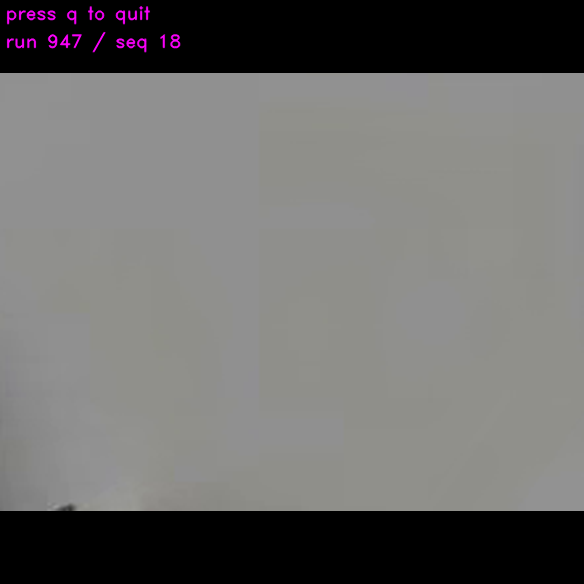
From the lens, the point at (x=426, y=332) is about 73.8 cm away.
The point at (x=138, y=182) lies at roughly 79.9 cm from the camera.
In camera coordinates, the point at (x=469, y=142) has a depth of 73.0 cm.
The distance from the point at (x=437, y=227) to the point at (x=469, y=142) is 7.2 cm.
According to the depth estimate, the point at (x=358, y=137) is 75.2 cm from the camera.
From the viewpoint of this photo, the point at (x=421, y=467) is 73.9 cm away.
